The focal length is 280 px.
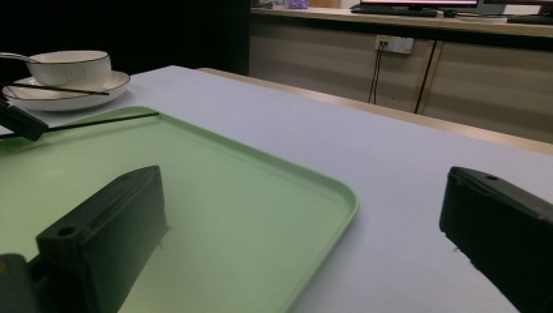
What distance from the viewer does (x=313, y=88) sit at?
1720 mm

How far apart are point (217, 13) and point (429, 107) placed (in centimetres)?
112.0

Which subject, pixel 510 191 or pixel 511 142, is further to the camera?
pixel 511 142

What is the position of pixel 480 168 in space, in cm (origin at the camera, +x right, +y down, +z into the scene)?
(23.8, 1.5, 32.7)

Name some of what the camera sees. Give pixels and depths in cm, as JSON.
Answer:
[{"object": "tray", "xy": [261, 215], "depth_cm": 24.4}, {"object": "bowl", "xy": [68, 67], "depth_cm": 41.7}]

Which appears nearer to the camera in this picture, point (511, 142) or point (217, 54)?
point (511, 142)

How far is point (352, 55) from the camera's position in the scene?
151.6cm

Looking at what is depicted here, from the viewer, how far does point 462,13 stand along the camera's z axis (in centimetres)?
143.6

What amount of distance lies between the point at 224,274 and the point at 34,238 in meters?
0.15

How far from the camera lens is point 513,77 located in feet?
3.92

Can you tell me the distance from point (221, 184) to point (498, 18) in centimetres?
162.5

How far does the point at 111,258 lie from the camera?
0.06 m

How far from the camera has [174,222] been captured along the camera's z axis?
0.772 feet

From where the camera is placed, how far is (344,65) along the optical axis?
1560mm

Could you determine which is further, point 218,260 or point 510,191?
point 218,260

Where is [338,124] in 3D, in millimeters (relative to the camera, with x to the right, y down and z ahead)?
(92, -47, 419)

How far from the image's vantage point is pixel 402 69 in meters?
1.42

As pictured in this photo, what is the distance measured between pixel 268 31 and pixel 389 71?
77.2 centimetres
